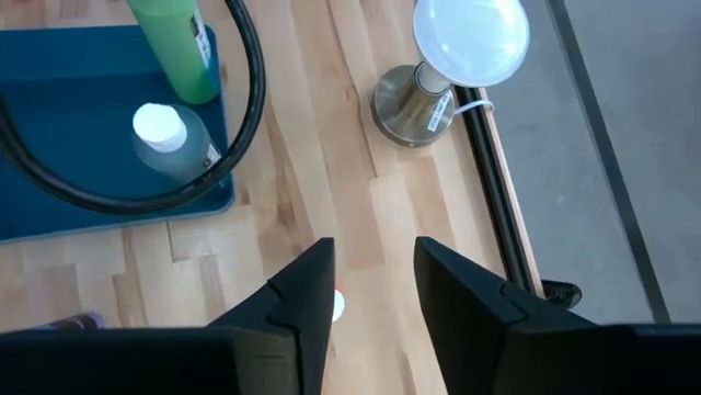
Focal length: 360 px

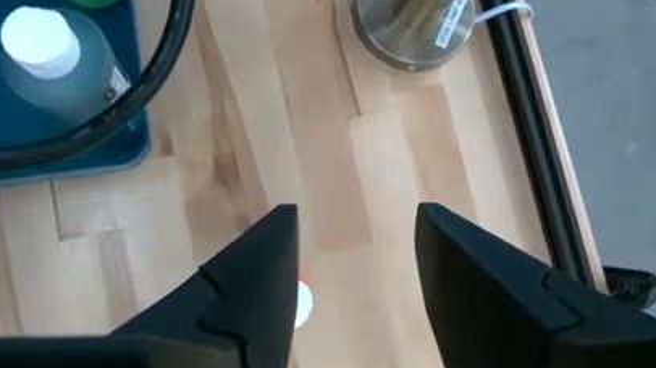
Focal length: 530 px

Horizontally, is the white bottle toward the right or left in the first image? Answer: left
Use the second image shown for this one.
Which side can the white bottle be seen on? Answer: left
